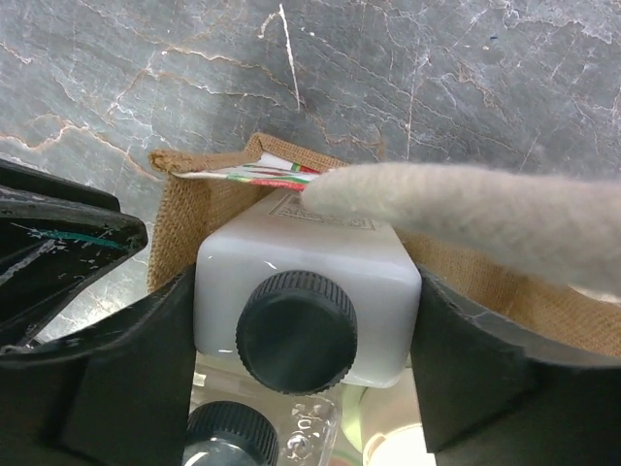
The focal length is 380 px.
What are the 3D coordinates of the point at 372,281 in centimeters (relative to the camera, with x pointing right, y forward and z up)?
(1.9, 11.5, -1.4)

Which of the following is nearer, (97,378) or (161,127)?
(97,378)

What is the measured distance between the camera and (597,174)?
0.848 ft

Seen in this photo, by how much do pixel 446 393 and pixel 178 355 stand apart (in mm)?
74

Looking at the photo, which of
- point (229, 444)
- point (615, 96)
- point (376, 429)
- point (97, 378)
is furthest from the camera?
point (615, 96)

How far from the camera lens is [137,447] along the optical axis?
0.084m

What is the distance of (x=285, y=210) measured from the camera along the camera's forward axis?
0.168m

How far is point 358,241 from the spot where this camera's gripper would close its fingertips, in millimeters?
28

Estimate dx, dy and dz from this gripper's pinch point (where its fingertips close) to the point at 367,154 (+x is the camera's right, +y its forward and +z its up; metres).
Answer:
(0.042, 0.118, 0.073)

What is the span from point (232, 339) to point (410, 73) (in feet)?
0.702

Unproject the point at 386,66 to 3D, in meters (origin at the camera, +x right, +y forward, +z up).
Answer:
(0.051, 0.253, 0.112)

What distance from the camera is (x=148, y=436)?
8.8 cm

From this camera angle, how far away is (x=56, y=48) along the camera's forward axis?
0.265m

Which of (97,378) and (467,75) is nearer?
(97,378)

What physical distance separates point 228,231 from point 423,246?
182 millimetres

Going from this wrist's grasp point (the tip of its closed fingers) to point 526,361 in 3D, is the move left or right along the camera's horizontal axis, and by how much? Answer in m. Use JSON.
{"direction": "right", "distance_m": 0.038}

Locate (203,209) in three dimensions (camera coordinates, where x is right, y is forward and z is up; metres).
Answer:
(-0.042, 0.149, 0.010)

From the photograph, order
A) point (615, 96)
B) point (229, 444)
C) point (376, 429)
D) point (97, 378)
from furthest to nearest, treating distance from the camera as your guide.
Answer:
1. point (615, 96)
2. point (376, 429)
3. point (229, 444)
4. point (97, 378)

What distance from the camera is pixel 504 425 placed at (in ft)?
0.233

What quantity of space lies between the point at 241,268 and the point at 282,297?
0.067 ft

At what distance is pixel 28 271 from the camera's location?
107 millimetres

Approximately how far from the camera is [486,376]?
77 millimetres

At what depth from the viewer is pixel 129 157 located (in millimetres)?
280

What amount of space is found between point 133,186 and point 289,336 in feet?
0.754

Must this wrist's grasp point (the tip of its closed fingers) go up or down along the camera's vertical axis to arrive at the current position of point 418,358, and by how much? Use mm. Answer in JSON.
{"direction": "down", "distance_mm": 23}

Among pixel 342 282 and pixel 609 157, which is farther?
pixel 609 157

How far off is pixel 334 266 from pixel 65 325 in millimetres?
302
